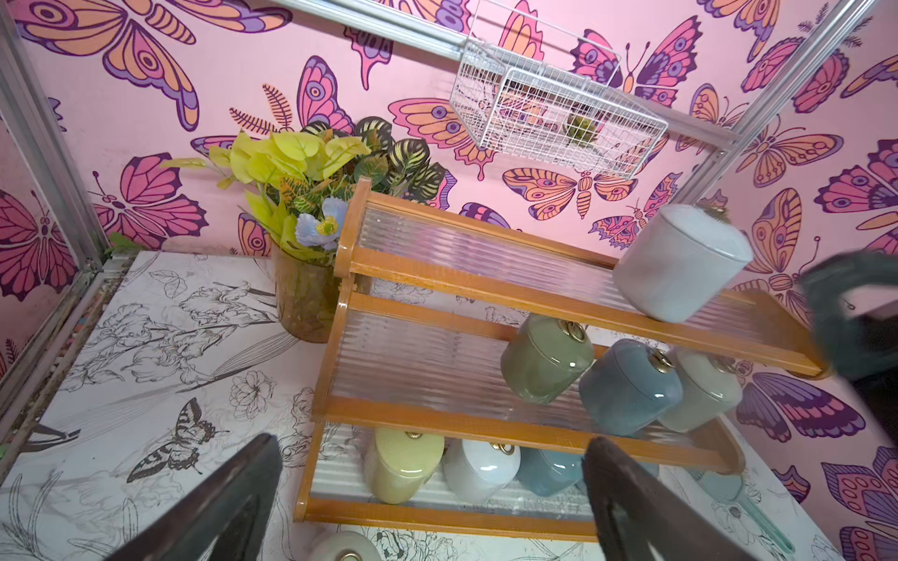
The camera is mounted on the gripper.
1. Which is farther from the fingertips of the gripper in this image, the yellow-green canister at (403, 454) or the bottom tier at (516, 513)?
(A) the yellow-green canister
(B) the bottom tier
(B)
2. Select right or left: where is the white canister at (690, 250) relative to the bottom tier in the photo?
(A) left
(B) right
(B)
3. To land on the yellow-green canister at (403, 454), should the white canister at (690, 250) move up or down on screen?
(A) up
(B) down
(B)
